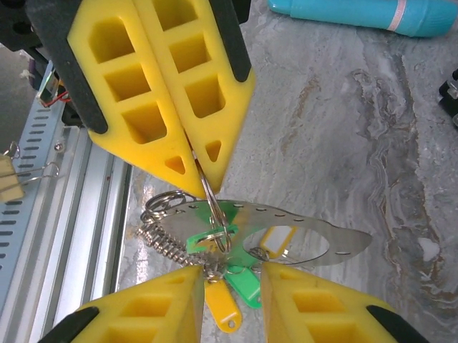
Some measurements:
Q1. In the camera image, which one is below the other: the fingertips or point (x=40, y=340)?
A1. point (x=40, y=340)

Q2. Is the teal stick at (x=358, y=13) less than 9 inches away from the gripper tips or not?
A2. no

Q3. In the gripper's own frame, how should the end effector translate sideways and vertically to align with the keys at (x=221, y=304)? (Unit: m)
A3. left by 0.01 metres, then down by 0.13 metres

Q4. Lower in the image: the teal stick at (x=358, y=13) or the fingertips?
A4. the fingertips

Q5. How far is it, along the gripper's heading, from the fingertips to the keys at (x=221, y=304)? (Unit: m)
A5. 0.10 metres

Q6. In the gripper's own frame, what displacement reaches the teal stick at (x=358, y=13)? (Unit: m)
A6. right by 0.17 metres, then up by 0.11 metres, then forward by 0.35 metres

